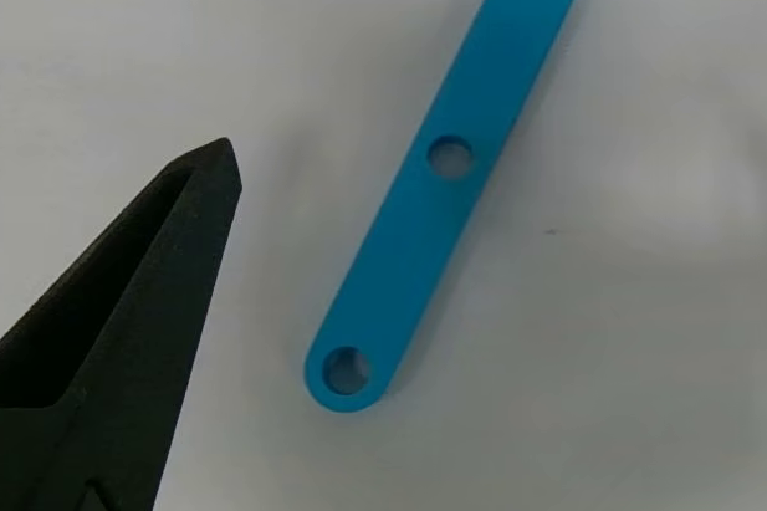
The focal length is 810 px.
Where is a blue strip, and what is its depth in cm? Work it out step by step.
Location: (395, 274)
Edge pixels: (407, 153), (481, 190)
Size in the image = sqrt((481 - 407)**2 + (190 - 153)**2) = 83 px
Physical size ~ 1.8 cm
Distance = focal length * physical size / size in the image = 810 * 1.8 / 83 = 17.6 cm
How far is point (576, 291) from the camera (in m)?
0.181
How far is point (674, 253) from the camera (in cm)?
18.3
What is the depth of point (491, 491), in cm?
17.1
